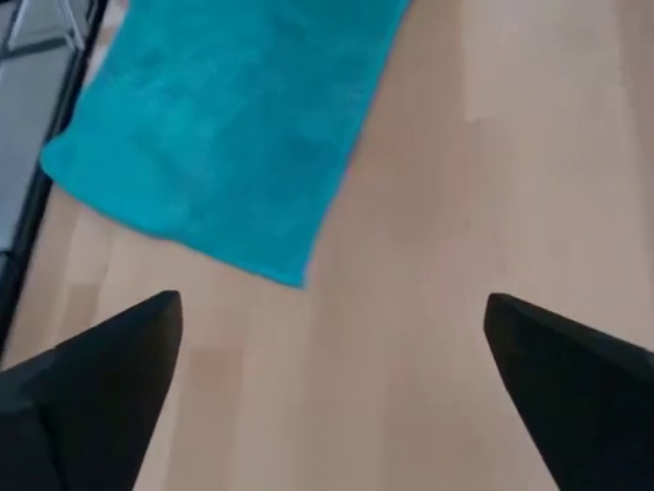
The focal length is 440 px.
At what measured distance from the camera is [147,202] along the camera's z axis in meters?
0.364

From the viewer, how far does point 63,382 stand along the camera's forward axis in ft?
0.203

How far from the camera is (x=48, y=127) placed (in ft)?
1.443

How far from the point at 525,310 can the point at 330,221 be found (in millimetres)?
217

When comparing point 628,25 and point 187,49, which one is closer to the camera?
point 628,25

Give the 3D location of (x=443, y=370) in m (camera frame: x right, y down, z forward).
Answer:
(0.067, 0.072, 0.260)

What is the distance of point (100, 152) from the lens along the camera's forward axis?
0.402m

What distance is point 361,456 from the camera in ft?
0.844

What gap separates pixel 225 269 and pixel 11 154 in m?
0.308

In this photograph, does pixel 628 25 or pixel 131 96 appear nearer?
pixel 628 25

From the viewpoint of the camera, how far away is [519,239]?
0.271m

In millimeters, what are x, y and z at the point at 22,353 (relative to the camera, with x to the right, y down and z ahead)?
(-260, 93, 359)

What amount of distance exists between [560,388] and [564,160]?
228 millimetres

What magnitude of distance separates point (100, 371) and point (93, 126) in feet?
1.379

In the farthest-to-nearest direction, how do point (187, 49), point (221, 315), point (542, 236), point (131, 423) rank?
point (187, 49)
point (221, 315)
point (542, 236)
point (131, 423)

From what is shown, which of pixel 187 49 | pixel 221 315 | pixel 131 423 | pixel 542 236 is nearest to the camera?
pixel 131 423

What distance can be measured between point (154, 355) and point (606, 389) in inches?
3.30

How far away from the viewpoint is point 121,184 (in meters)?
0.380

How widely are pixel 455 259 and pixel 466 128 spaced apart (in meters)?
0.093

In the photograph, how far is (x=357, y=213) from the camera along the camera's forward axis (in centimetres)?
30.9

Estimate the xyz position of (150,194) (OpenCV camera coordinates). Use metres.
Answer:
(-0.150, -0.043, 0.366)

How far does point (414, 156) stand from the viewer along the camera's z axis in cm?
31.0
